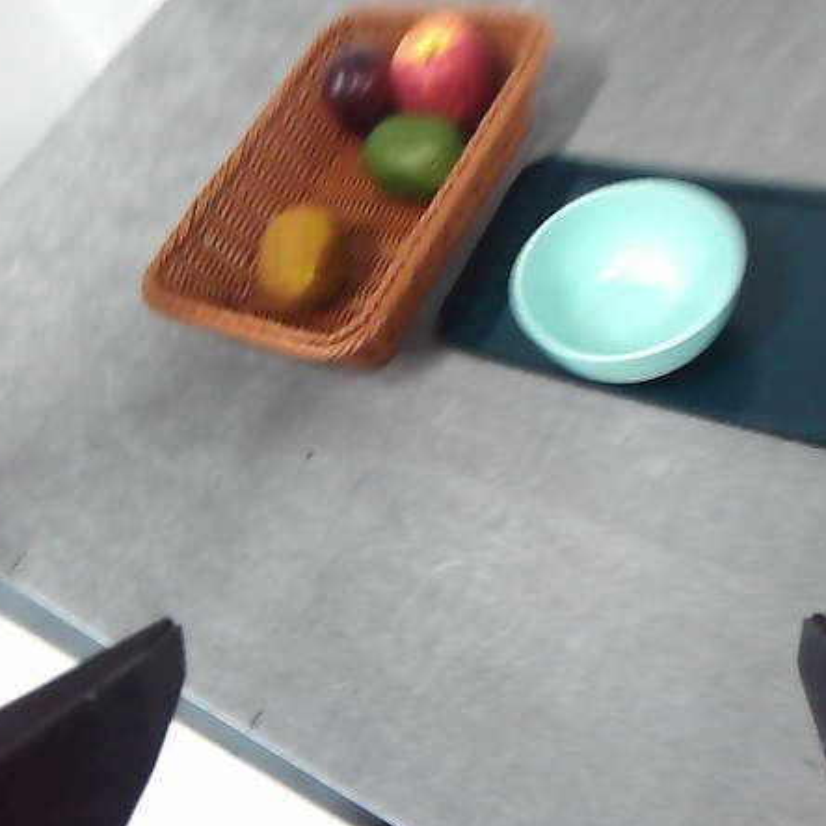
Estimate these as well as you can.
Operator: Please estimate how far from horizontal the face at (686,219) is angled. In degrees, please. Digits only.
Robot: 63
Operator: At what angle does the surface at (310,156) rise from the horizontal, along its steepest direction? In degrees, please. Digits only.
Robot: 69
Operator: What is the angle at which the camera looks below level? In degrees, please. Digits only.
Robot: 51
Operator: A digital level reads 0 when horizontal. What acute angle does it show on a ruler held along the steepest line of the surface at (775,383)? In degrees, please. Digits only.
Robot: 2
